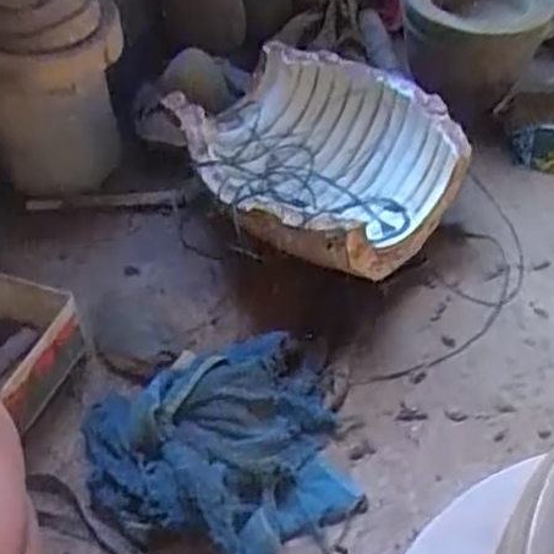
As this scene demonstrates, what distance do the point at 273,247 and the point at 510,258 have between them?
332mm

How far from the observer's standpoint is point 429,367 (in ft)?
3.076

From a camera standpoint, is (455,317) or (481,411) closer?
(481,411)

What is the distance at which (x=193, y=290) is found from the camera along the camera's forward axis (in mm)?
1022

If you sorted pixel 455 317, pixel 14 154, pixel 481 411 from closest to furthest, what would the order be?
pixel 481 411
pixel 455 317
pixel 14 154

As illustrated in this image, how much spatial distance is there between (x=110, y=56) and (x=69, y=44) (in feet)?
0.176

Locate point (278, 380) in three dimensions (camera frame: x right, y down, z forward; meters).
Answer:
(0.002, 0.115, 0.893)

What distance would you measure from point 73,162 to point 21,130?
0.258ft

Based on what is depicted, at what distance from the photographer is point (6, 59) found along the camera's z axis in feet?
3.342

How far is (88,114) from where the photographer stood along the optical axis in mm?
1052

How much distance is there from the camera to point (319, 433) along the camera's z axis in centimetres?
88.9

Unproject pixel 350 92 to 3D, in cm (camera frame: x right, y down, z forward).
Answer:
(10.1, -25.3, 109.5)

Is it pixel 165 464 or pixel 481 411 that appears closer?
pixel 165 464

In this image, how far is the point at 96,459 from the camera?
0.846 m

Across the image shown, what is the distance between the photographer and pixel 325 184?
1.117 meters

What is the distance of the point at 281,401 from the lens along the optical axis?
882mm

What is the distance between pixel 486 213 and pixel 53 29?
2.025 feet

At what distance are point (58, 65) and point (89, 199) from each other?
7.66 inches

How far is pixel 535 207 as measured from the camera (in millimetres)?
1105

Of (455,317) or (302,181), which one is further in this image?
(302,181)

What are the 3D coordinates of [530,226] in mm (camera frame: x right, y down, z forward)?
(346, -69, 1089)

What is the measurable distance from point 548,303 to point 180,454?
0.503 m

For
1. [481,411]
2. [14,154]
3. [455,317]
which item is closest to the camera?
[481,411]
